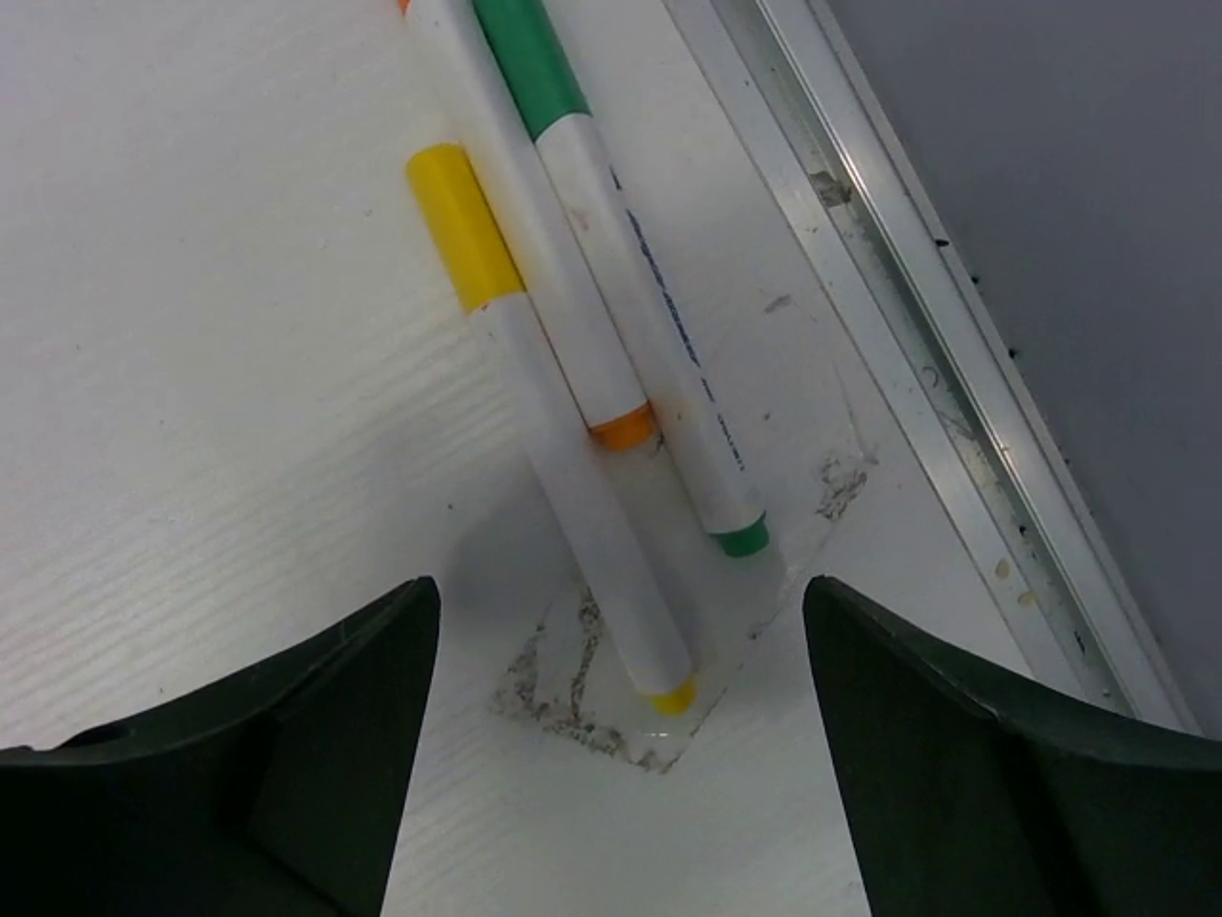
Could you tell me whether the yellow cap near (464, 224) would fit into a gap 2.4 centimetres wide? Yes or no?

yes

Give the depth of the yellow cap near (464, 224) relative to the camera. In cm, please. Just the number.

14.3

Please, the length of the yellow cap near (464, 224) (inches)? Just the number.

1.2

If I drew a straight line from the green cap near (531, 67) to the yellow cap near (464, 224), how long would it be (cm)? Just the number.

3.1

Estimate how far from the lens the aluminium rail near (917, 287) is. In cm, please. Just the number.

17.3

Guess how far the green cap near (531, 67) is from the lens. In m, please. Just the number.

0.139

